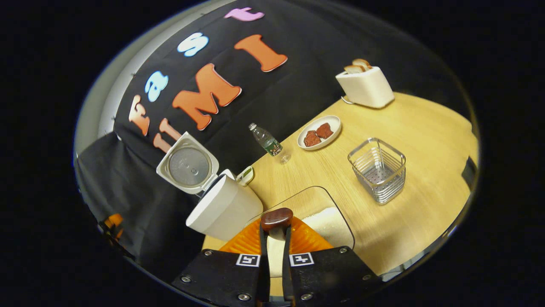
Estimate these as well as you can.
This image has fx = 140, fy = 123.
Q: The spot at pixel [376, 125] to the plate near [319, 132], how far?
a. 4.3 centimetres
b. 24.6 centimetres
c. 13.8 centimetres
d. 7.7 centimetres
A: b
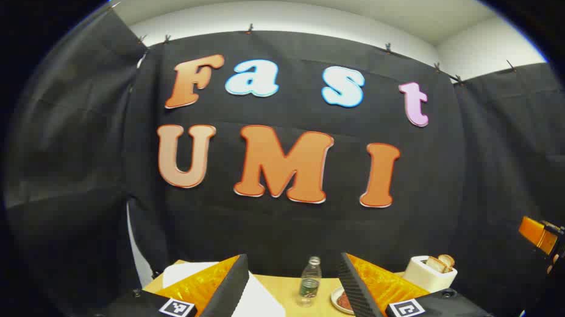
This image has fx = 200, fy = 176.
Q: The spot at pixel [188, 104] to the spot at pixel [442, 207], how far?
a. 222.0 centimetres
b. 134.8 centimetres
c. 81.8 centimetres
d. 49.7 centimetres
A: b
